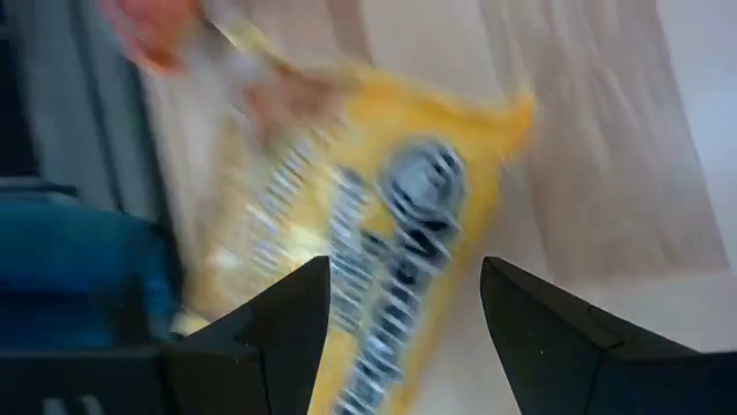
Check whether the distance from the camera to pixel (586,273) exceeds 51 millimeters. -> yes
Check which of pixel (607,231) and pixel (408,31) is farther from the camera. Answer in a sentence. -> As for pixel (607,231) and pixel (408,31), the farther away is pixel (408,31).
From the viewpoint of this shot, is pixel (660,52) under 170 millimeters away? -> yes
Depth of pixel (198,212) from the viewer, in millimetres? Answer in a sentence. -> The depth at pixel (198,212) is 197 millimeters.
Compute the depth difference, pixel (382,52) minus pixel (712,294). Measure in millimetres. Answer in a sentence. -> Pixel (382,52) is farther from the camera than pixel (712,294) by 40 millimeters.
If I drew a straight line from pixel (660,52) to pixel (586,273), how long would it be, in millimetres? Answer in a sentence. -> A string stretched from pixel (660,52) to pixel (586,273) would measure 67 millimeters.
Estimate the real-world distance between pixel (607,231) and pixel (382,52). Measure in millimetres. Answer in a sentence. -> Going straight from pixel (607,231) to pixel (382,52) covers 99 millimeters.
